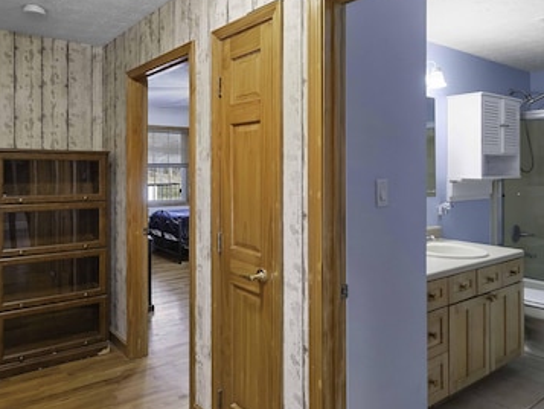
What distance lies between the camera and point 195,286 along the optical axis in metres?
2.49

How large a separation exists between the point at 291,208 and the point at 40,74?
262 centimetres

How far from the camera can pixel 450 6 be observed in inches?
123

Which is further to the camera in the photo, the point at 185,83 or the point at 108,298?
the point at 185,83

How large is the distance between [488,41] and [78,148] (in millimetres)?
3292

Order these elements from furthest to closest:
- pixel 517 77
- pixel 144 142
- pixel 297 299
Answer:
1. pixel 517 77
2. pixel 144 142
3. pixel 297 299

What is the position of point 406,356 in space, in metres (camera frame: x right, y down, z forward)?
(0.62, 0.72, 2.26)

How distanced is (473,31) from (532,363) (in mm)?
2401

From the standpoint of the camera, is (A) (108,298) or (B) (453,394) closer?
(B) (453,394)

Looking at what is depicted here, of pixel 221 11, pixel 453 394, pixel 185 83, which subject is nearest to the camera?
pixel 221 11

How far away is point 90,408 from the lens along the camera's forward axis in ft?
8.42

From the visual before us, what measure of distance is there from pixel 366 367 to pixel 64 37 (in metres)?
3.11

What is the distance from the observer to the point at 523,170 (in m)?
4.75

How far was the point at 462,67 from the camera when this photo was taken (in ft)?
13.6

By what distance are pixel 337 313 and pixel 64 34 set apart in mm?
2905

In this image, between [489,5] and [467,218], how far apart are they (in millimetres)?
1731

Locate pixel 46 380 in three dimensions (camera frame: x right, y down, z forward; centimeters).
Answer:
(-151, 118, 289)

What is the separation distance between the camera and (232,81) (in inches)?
86.8

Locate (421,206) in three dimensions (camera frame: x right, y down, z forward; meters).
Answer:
(0.70, 0.02, 2.33)

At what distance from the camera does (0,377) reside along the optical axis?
113 inches

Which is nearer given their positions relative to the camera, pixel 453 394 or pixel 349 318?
pixel 349 318

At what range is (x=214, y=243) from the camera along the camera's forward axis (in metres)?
2.32

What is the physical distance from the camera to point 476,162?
3.86 meters
